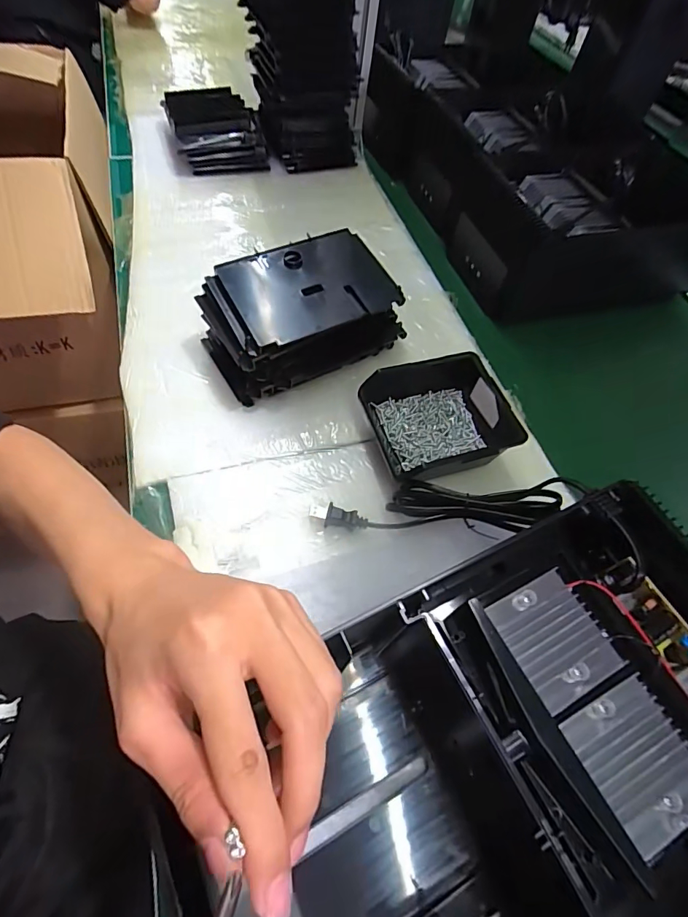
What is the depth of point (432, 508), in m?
0.387
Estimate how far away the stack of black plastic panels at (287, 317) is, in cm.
49.9
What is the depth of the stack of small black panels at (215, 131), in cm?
74.0
